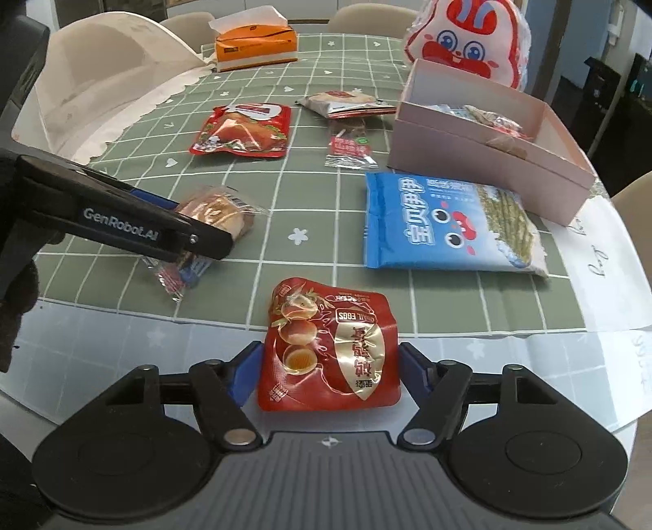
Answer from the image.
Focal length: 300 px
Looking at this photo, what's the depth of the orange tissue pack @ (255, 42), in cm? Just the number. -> 42.9
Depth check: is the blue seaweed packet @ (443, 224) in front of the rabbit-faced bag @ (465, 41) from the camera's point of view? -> Yes
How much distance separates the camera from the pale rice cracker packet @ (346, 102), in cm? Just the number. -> 29.6
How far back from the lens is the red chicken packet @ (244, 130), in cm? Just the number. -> 28.0
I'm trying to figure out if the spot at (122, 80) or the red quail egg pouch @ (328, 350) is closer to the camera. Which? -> red quail egg pouch @ (328, 350)
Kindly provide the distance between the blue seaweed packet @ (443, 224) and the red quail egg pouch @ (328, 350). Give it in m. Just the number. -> 0.129
